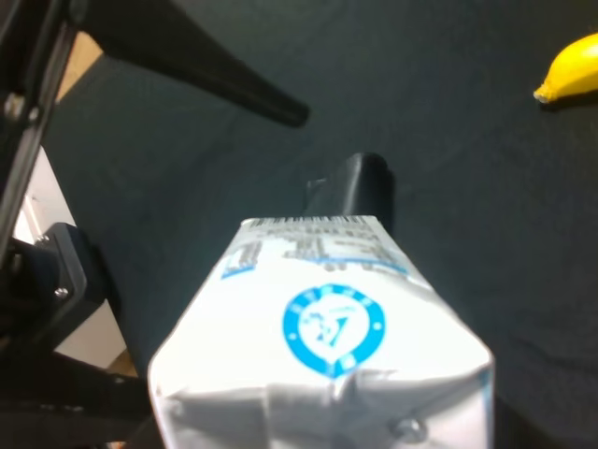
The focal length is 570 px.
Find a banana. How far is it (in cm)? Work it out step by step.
Pixel: (572, 75)
Endpoints: (562, 51), (573, 94)
Span in pixels = sqrt((573 - 562)^2 + (94 - 51)^2) = 44 px
Physical span ≈ 2.8 cm
Depth = focal length * physical span / span in pixels = 570 * 2.8 / 44 = 36.3 cm
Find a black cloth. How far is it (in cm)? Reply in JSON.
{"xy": [424, 84], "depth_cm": 44.3}
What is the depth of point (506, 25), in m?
0.42
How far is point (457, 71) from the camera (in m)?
0.43
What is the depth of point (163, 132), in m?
0.58
